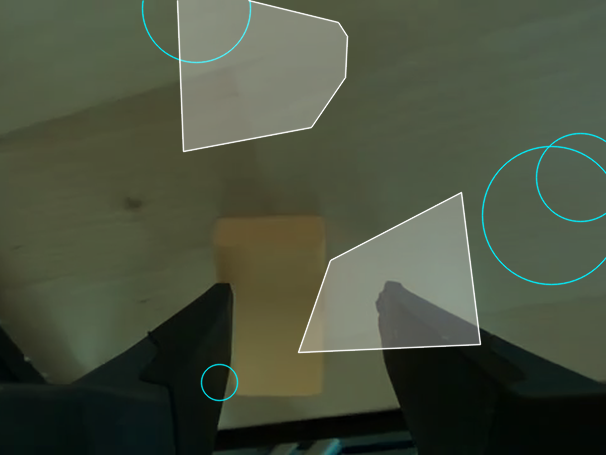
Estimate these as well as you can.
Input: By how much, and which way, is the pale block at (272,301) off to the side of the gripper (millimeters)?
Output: 7 left
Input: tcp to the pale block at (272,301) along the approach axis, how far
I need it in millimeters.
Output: 6
